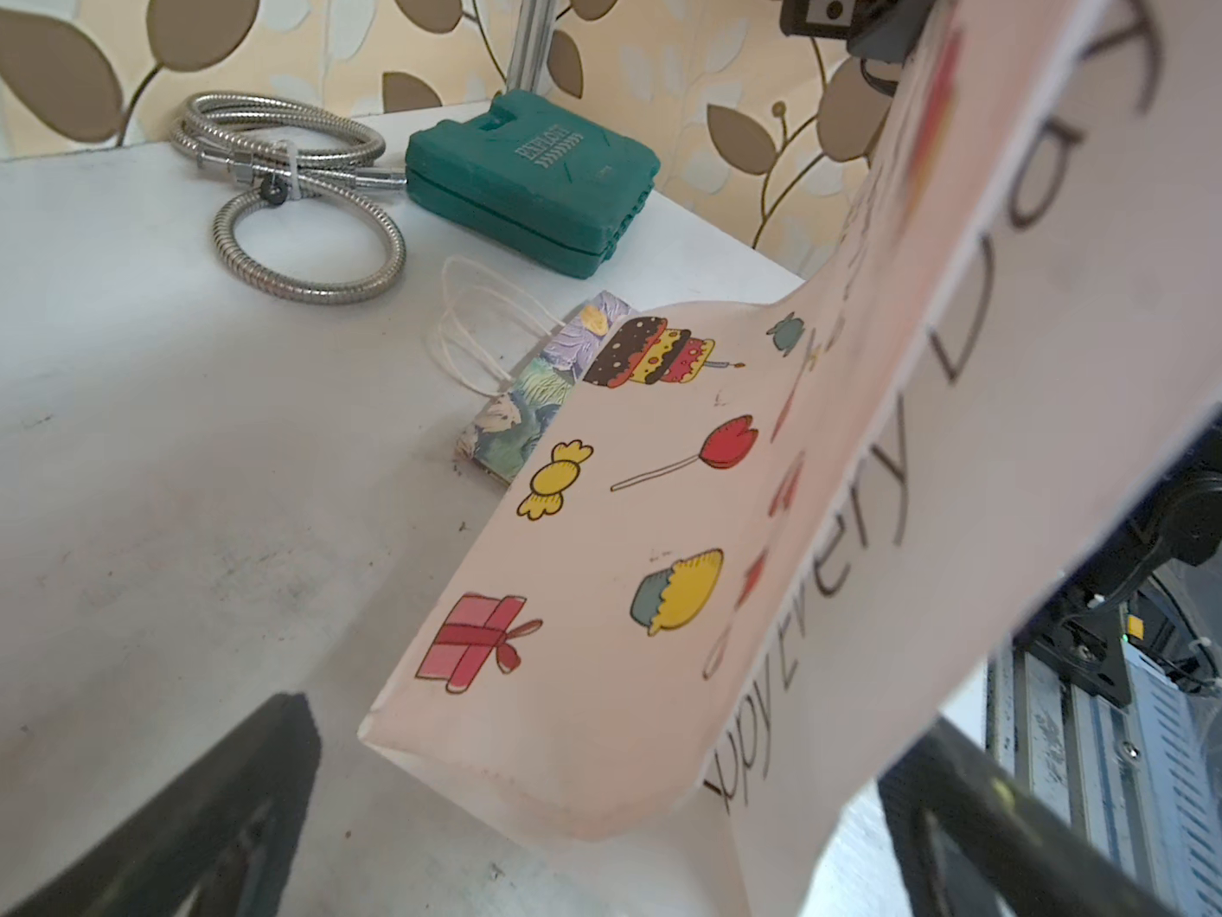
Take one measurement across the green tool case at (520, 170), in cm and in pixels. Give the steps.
True size ≈ 18.9 cm
Endpoints: (431, 128), (629, 221)
Size in the image = √((629 - 431)² + (221 - 128)²) = 219 px
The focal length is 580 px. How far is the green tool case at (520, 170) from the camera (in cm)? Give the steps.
Depth = focal length × true size / size in the image = 580 × 18.9 / 219 = 50.1 cm
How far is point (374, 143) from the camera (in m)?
0.503
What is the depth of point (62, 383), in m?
0.297
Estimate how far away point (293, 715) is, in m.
0.088
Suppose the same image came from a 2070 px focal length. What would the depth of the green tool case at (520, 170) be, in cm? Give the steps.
Depth = focal length × true size / size in the image = 2070 × 18.9 / 219 = 178.6 cm
